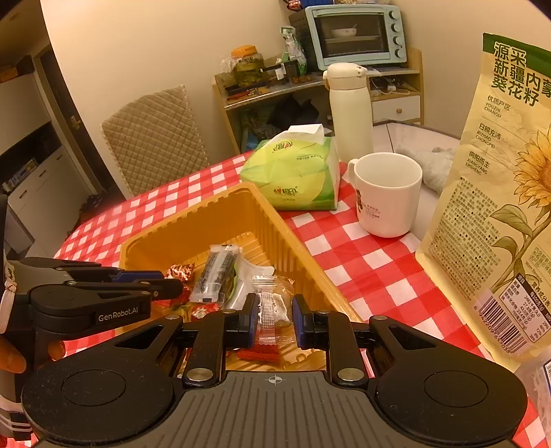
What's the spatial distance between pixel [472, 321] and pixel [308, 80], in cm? around 99.4 cm
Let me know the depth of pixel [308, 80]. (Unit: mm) around 883 mm
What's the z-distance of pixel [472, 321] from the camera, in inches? around 7.7 in
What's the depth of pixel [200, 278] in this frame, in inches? around 12.2 in
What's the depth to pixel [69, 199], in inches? around 85.5 in
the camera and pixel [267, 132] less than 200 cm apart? yep
